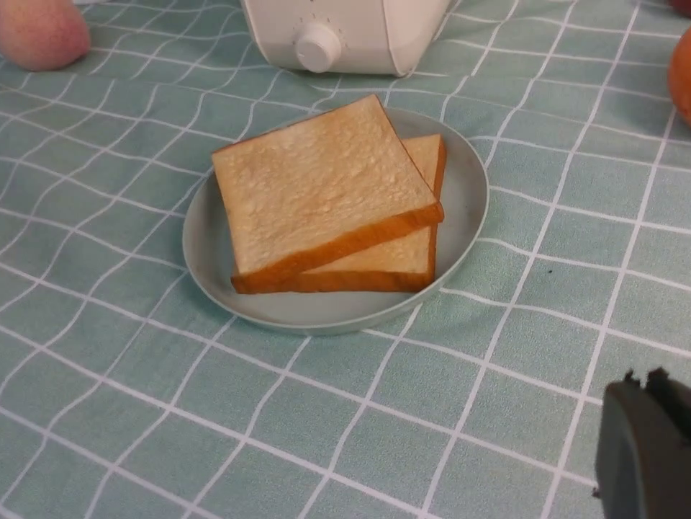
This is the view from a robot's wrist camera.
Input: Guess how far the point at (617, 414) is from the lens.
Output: About 9.5 cm.
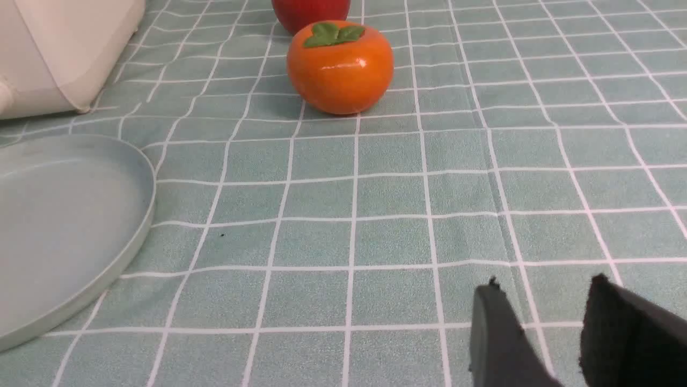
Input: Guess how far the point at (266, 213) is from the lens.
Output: About 31.7 cm.
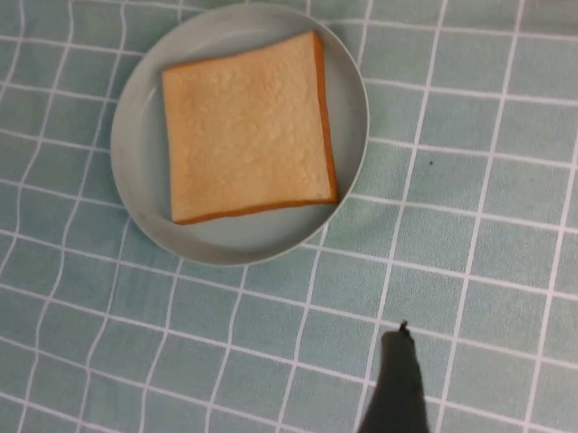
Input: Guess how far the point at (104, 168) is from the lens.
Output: About 45.1 cm.
